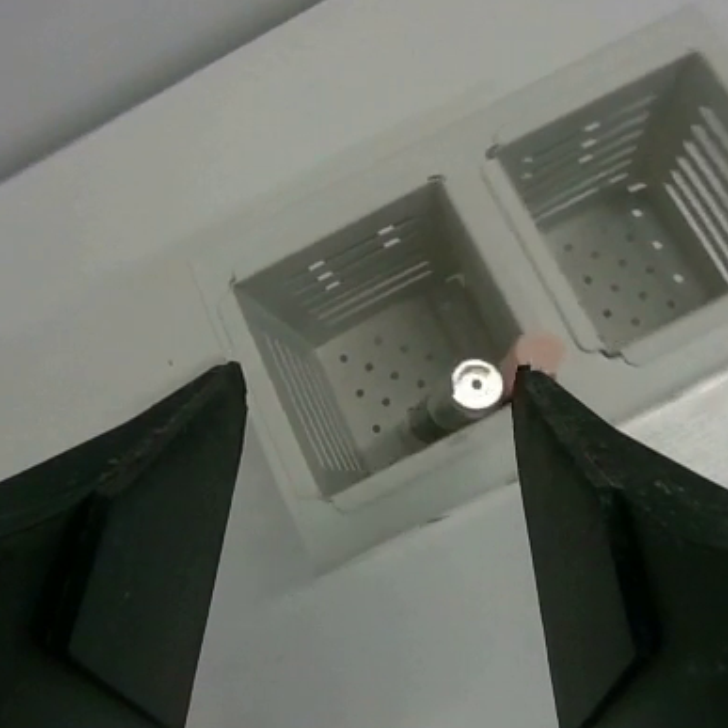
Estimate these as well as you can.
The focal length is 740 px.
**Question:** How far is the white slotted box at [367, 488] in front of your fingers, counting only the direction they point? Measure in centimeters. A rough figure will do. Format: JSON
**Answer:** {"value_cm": 1}

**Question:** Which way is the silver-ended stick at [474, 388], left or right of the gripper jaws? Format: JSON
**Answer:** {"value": "right"}

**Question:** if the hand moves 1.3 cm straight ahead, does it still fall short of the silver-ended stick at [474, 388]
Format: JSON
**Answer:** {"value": true}

